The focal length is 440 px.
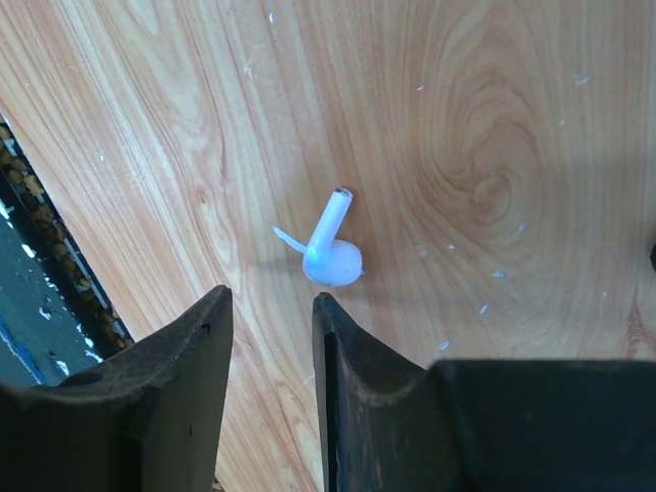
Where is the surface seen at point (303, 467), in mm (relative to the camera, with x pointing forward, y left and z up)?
(227, 13, -115)

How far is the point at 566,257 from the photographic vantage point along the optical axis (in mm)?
128

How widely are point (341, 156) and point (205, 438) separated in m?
0.08

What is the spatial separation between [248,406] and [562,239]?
0.16 meters

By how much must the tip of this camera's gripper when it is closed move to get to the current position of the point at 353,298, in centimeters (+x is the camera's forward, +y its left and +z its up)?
(0.9, -2.8, -0.1)

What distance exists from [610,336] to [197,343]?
0.394ft

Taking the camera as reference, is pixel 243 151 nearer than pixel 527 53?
No

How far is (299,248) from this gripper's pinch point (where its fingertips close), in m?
0.02

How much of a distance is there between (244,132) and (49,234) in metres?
0.13

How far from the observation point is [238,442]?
232 mm

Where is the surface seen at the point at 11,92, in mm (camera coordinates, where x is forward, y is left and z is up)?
(149, 115, 56)

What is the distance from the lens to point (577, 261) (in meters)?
0.13

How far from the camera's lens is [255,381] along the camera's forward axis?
7.83 inches

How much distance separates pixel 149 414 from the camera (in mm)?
61

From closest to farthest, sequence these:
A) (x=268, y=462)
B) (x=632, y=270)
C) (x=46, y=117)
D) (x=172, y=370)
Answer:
(x=172, y=370), (x=632, y=270), (x=46, y=117), (x=268, y=462)

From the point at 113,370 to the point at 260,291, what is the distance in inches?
3.60

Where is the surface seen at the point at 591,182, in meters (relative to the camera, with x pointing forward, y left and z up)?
(0.116, -0.066, 0.016)

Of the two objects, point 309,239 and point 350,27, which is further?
point 309,239

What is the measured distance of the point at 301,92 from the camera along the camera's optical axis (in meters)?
0.12

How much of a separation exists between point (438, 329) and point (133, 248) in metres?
0.12

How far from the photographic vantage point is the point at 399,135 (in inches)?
4.79

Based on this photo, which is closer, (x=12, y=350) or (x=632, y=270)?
(x=632, y=270)

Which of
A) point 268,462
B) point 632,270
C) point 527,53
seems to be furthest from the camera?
point 268,462

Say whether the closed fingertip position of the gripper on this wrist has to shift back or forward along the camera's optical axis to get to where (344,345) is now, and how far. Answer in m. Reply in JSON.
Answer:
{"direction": "back", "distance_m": 0.055}

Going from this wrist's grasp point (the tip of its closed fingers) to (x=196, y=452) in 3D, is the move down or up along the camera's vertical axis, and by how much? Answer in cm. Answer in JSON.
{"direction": "down", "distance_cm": 2.7}

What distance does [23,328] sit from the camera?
23.5cm

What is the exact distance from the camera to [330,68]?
11.7 centimetres
